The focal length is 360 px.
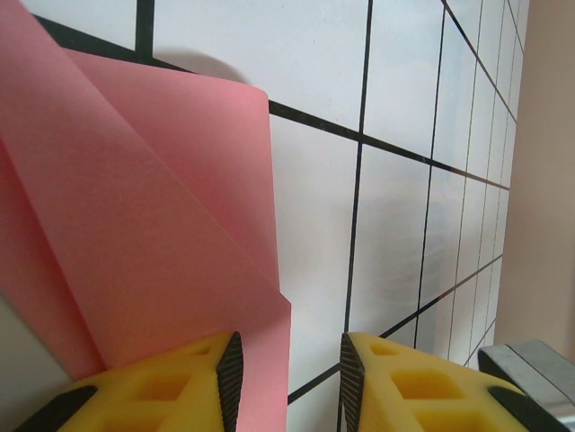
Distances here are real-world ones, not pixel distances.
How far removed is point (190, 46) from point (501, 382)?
0.097 m

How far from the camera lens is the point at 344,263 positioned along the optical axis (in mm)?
152

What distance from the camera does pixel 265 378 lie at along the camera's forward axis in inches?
4.34

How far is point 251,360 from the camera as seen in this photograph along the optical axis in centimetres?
10.2

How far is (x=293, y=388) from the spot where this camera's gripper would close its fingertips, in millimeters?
46

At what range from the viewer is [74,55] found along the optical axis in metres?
0.064

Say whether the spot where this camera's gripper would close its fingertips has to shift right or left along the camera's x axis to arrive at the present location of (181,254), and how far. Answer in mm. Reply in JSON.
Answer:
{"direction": "left", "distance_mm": 25}

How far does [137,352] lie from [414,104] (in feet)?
0.609

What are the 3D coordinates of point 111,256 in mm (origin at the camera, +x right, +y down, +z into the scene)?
(-34, 7, 69)

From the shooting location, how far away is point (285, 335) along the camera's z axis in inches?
4.42

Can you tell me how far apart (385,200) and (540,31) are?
23.54 inches

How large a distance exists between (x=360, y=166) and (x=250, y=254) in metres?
0.075

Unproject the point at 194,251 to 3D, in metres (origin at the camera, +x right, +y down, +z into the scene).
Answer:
(-0.021, 0.008, 0.084)

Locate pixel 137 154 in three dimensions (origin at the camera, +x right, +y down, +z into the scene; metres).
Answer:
(-0.030, -0.013, 0.071)

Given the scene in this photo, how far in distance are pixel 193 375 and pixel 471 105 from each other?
31.9 centimetres

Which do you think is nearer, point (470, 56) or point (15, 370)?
point (15, 370)

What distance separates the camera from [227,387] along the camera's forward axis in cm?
8.3

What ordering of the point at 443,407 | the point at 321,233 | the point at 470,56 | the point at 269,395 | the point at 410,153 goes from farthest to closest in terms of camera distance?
the point at 470,56 → the point at 410,153 → the point at 321,233 → the point at 269,395 → the point at 443,407

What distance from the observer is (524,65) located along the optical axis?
572mm

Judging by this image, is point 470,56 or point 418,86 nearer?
point 418,86

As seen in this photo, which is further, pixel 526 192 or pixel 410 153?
pixel 526 192

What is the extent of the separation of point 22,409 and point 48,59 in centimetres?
6.1

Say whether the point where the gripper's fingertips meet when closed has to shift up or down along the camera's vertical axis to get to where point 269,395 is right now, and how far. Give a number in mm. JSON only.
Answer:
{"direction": "down", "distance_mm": 23}

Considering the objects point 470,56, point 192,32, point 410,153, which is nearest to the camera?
point 192,32

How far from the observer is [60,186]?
0.202 feet

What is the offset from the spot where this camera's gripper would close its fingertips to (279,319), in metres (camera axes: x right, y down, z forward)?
(-0.003, -0.003, 0.016)

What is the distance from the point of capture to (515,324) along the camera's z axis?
590 mm
